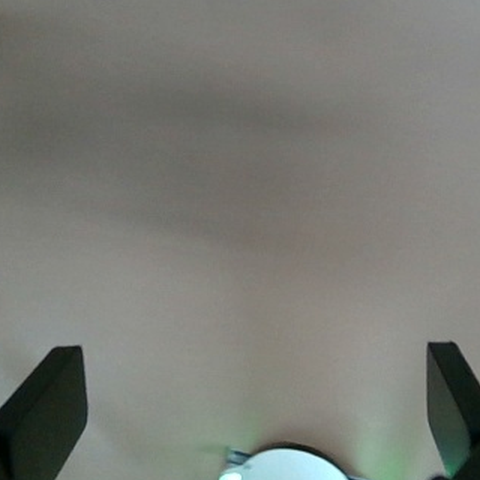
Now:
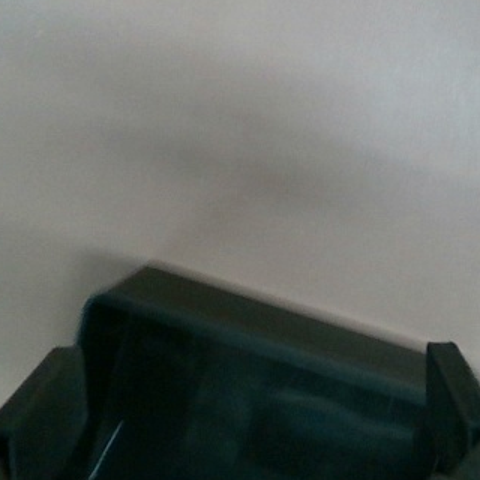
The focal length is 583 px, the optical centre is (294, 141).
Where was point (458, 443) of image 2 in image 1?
on the gripper
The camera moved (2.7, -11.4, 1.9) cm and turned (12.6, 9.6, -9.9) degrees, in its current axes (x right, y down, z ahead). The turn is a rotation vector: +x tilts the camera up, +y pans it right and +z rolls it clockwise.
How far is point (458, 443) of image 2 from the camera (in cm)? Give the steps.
Match in image 1: it moves with the camera, so can't triangulate
Depth ~ 11.7 cm
